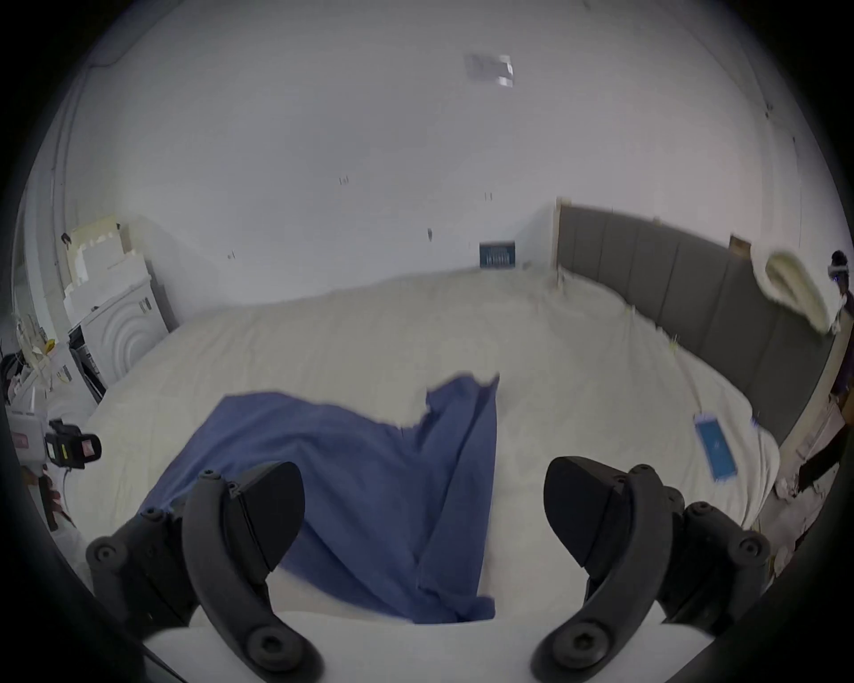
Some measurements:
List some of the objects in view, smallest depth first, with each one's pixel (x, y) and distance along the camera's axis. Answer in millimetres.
blue cloth: [396, 521], 263 mm
dark blue box: [495, 255], 1111 mm

